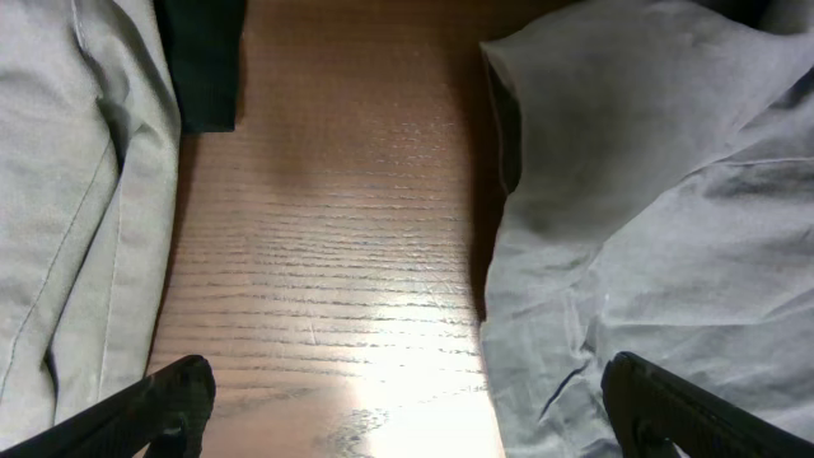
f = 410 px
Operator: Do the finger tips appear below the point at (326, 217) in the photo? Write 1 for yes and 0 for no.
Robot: 1.
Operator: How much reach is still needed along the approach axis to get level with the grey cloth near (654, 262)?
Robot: Approx. 0.099 metres.
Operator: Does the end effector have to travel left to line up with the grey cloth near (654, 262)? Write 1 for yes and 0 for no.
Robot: 0
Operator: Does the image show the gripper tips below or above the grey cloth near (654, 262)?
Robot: Below.
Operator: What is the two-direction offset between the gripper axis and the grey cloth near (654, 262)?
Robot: Right by 0.117 metres, down by 0.028 metres.
